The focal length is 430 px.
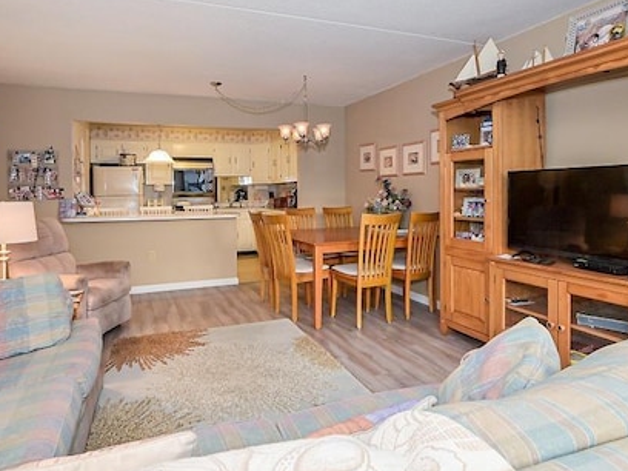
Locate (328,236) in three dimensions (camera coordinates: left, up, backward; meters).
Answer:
(-0.14, 0.01, -4.28)

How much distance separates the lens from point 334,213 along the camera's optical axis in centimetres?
549

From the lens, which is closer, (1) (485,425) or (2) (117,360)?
(1) (485,425)

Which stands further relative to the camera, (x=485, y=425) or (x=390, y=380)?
(x=390, y=380)

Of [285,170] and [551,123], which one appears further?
[285,170]

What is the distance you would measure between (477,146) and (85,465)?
3.19 metres

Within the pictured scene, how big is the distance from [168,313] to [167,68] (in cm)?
240

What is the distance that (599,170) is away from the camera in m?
2.54

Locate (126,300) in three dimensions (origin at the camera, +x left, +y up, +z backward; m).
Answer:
(1.66, -0.57, -3.80)

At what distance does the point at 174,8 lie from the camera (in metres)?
2.67

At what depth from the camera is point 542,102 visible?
10.5ft

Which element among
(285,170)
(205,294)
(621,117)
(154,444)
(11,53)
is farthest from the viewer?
(285,170)

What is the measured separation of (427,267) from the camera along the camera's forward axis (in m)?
4.18

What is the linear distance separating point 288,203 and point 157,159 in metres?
2.58

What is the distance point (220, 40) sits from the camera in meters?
3.27

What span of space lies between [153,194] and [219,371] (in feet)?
17.0

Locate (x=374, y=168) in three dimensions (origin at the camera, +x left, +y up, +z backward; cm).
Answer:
(-78, 88, -548)

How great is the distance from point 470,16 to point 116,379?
11.3 feet

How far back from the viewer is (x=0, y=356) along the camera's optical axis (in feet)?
6.81

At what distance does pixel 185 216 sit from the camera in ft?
17.1

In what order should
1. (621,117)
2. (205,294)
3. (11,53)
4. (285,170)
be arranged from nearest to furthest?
1. (621,117)
2. (11,53)
3. (205,294)
4. (285,170)

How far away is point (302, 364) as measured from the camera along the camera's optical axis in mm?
3066

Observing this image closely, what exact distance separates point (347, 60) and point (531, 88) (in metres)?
1.74
